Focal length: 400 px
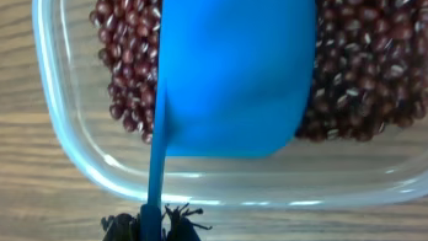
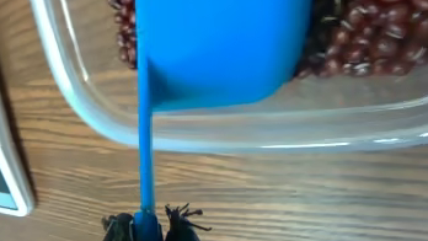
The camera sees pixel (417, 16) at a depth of 121 millimeters.
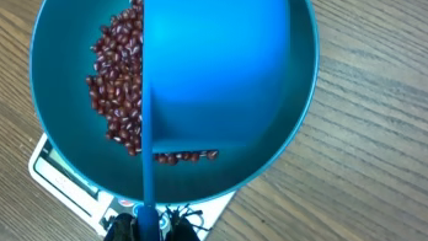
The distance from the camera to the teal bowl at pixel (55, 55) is 250 millimeters.
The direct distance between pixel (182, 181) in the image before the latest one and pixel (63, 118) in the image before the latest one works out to 101 millimeters.
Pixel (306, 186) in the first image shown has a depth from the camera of 231 millimeters.
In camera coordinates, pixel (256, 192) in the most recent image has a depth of 313 millimeters.
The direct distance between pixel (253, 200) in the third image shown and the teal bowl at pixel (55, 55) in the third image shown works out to 179 millimeters.
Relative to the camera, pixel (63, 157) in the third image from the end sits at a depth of 245 millimeters.
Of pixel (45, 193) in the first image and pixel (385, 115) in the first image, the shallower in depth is pixel (385, 115) in the first image.
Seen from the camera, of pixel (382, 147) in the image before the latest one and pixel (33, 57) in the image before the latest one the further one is pixel (33, 57) in the image before the latest one.
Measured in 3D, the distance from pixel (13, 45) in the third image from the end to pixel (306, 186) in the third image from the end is 190 millimeters.
